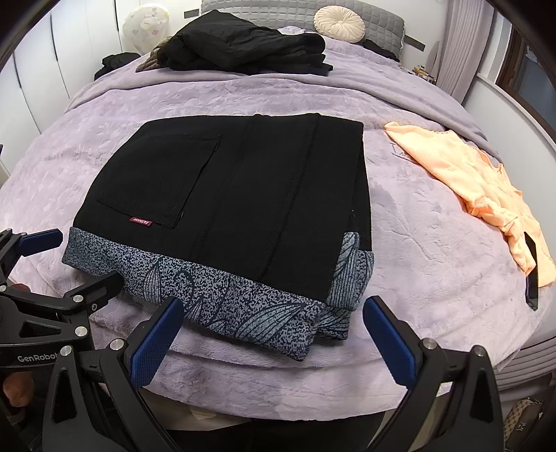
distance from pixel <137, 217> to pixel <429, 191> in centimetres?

about 31.1 centimetres

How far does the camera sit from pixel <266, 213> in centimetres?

about 12.9 centimetres

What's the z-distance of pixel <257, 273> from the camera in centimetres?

about 11.7 centimetres

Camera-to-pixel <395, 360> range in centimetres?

about 6.6 centimetres

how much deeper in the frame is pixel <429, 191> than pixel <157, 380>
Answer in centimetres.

about 9.1 centimetres

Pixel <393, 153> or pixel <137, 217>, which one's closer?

pixel <137, 217>

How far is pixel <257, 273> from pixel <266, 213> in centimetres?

about 3.6 centimetres

